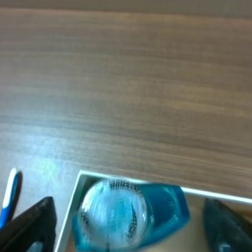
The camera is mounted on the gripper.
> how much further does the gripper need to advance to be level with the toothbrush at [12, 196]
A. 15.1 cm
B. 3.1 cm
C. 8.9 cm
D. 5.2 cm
A
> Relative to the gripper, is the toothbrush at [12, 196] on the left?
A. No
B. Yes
B
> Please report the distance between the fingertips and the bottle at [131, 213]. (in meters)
0.006 m.
